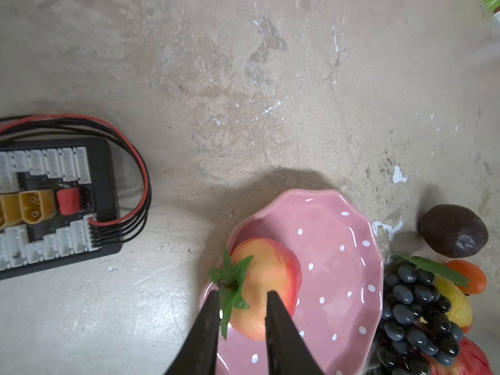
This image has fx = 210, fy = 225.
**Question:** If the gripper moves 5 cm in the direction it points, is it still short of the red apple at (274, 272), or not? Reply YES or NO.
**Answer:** NO

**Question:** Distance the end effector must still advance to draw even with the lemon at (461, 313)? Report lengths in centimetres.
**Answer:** 9.2 cm

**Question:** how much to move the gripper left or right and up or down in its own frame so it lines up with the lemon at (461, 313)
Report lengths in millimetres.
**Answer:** right 254 mm and down 146 mm

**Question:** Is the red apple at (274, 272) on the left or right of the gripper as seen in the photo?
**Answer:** right

